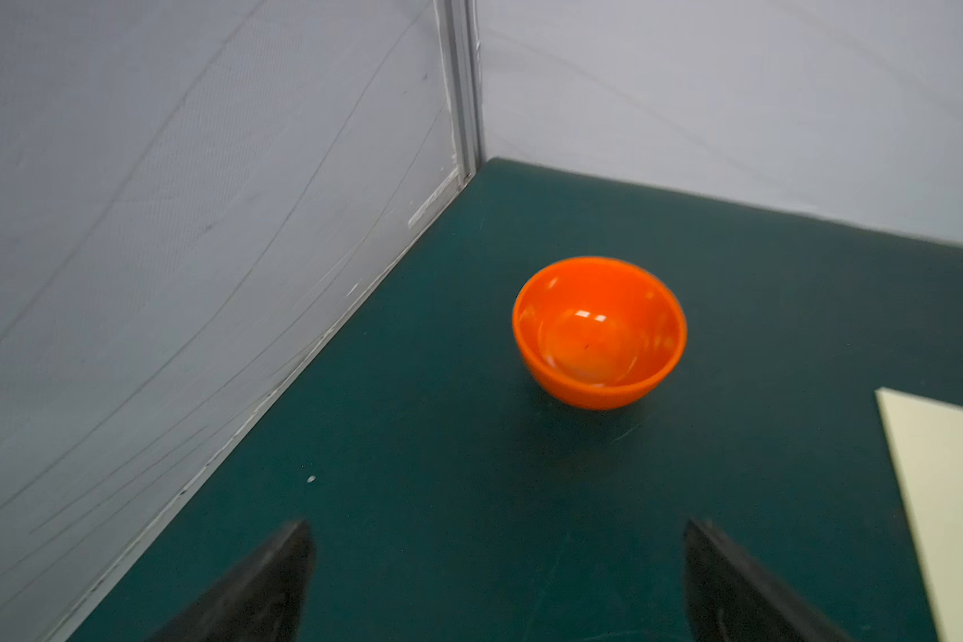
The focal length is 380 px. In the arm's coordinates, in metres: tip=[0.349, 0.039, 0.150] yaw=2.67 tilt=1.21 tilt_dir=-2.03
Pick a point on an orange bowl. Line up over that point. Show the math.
Orange bowl: at (600, 330)
Where the gripper would land: (515, 627)
Error right in the picture ≈ 0.072 m
Error up in the picture ≈ 0.171 m
Picture right, in the arm's axes = (cos(yaw), sin(yaw)) = (cos(2.67), sin(2.67)) = (-0.891, 0.454)
Picture up, in the arm's axes = (-sin(yaw), cos(yaw)) = (-0.454, -0.891)
Move = error right × picture right + error up × picture up = 0.072 × (-0.891, 0.454) + 0.171 × (-0.454, -0.891) = (-0.142, -0.120) m
Goal = tip + move = (0.349, 0.039) + (-0.142, -0.120) = (0.207, -0.081) m
Distance to move = √((-0.142)² + (-0.120)²) = 0.186 m
Already lined up (within 0.02 m)? 0.186 ≥ 0.02, so no
